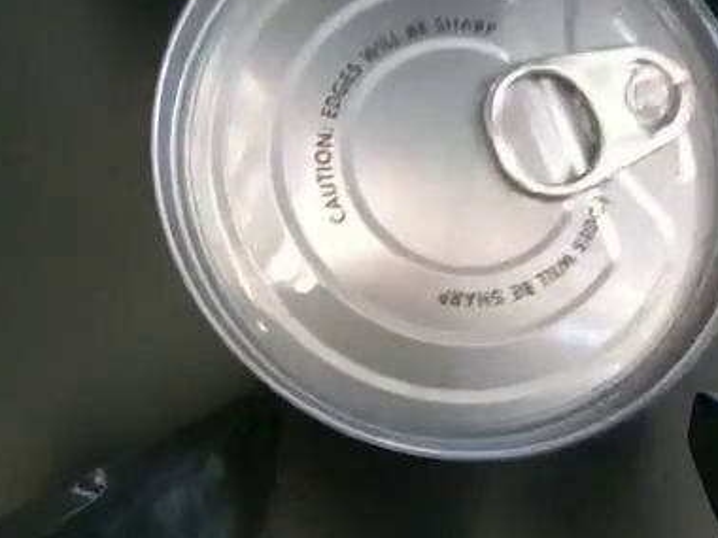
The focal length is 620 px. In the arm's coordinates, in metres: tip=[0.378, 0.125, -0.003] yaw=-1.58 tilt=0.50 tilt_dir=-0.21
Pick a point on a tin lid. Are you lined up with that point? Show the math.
Tin lid: at (454, 153)
Where the gripper would land: (496, 425)
Error right in the image ≈ -0.011 m
Error up in the image ≈ 0.040 m
Image right, in the arm's axes = (cos(yaw), sin(yaw)) = (cos(-1.58), sin(-1.58)) = (-0.009, -1.000)
Image up, in the arm's axes = (-sin(yaw), cos(yaw)) = (1.000, -0.009)
Move = error right × image right + error up × image up = -0.011 × (-0.009, -1.000) + 0.040 × (1.000, -0.009) = (0.040, 0.011) m
Goal = tip + move = (0.378, 0.125) + (0.040, 0.011) = (0.418, 0.136) m
Distance to move = √(0.040² + 0.011²) = 0.041 m
Lined up (within 0.02 m)? 0.041 ≥ 0.02, so no
